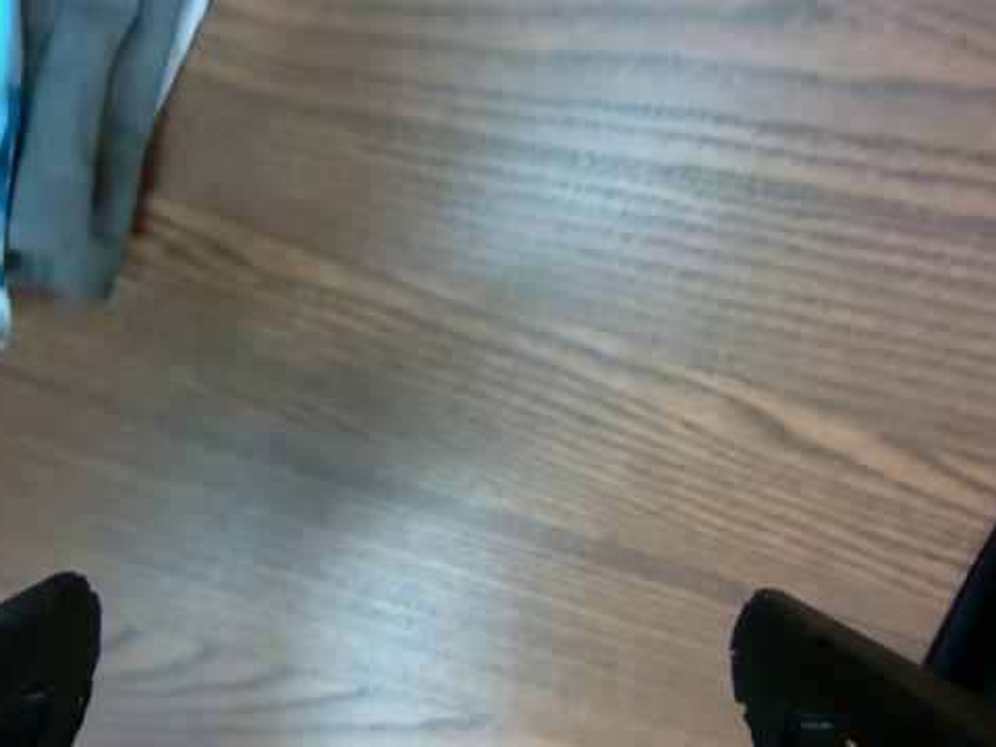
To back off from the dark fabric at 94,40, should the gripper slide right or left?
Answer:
right
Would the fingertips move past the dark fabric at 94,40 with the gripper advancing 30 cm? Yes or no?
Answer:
yes
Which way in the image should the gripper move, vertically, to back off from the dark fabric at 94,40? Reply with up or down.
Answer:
down
